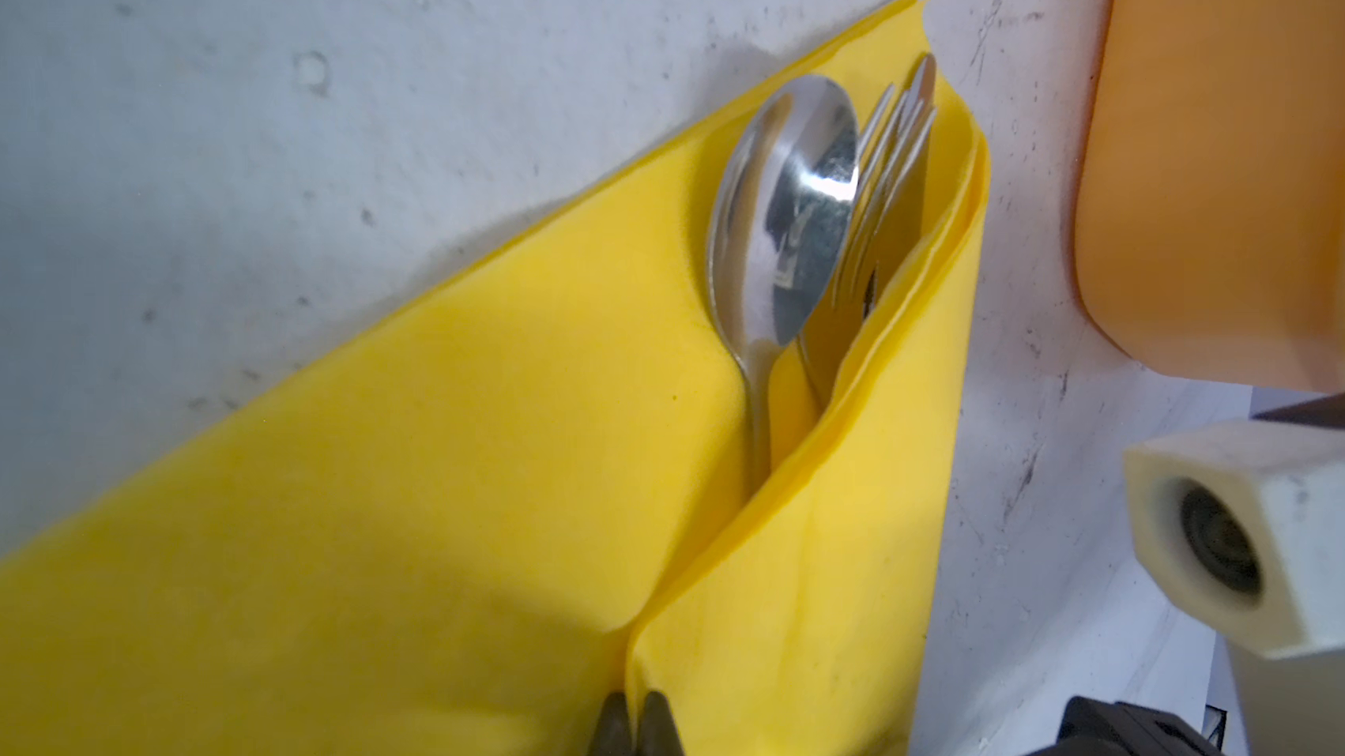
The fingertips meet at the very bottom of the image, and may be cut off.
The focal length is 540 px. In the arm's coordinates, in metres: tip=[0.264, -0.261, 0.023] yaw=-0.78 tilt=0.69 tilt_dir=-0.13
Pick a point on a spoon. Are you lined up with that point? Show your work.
Spoon: pixel (787, 193)
Going straight down, the gripper lands at: (625, 722)
Error right in the picture ≈ 0.021 m
Error up in the picture ≈ 0.085 m
Picture right, in the arm's axes = (cos(yaw), sin(yaw)) = (cos(-0.78), sin(-0.78)) = (0.711, -0.703)
Picture up, in the arm's axes = (-sin(yaw), cos(yaw)) = (0.703, 0.711)
Move = error right × picture right + error up × picture up = 0.021 × (0.711, -0.703) + 0.085 × (0.703, 0.711) = (0.075, 0.046) m
Target = tip + move = (0.264, -0.261) + (0.075, 0.046) = (0.339, -0.215) m
Length of the move = √(0.075² + 0.046²) = 0.088 m
Lined up (within 0.02 m)? 0.088 ≥ 0.02, so no
